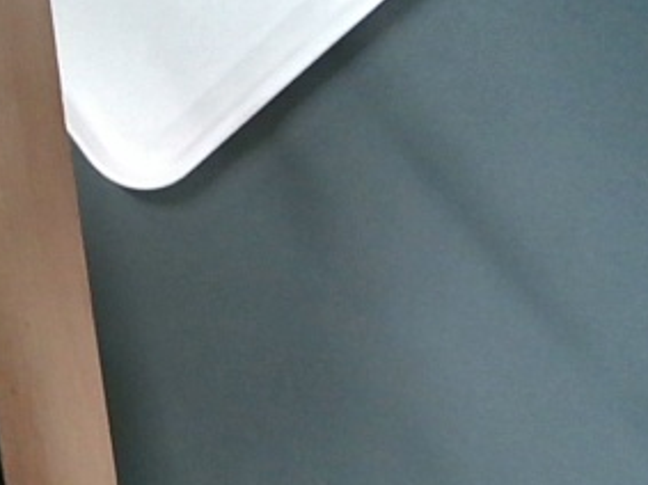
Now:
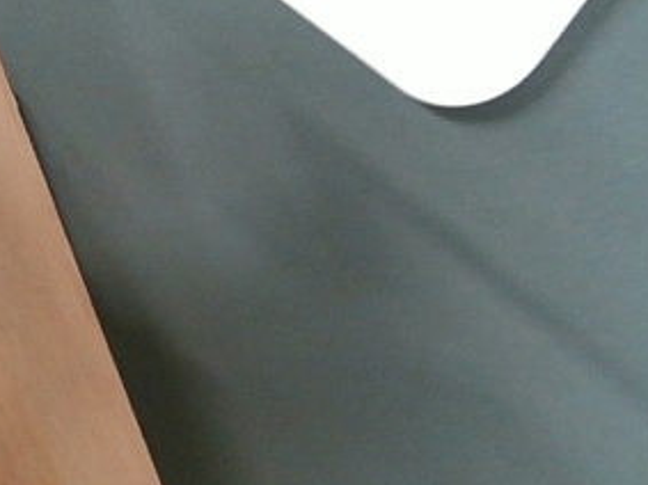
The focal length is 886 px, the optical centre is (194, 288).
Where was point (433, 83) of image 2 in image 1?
[117, 163]
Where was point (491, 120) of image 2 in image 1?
[155, 203]
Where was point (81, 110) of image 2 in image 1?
out of view
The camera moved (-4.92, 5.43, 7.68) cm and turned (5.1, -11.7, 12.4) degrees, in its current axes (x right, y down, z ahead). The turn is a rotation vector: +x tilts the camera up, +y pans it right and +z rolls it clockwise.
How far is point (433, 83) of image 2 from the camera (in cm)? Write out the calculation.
In image 1: (117, 163)
Lens distortion: small
Without the rotation = (117, 163) rotated by (-5.1, 11.7, -12.4) degrees = (281, 242)
Parallax in y = 242 − 83 = 159 px
Pixels from centre = 242 − 288 = -46 px
Depth = (focal length × move down − pixels from centre × move ahead) / parallax = (886 × 5.43 − (-46) × 7.68) / 159 = (4810.98 − (-353.28)) / 159 = 5164.26 / 159 = 32.5 cm
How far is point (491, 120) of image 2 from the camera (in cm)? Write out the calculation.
In image 1: (155, 203)
Lens distortion: small
Without the rotation = (155, 203) rotated by (-5.1, 11.7, -12.4) degrees = (327, 272)
Parallax in x = 327 − 491 = -164 px
Pixels from centre = 327 − 194 = 133 px
Depth = (focal length × move right − pixels from centre × move ahead) / parallax = (886 × (-4.92) − 133 × 7.68) / (-164) = (-4359.12 − 1021.44) / (-164) = -5380.56 / (-164) = 32.8 cm
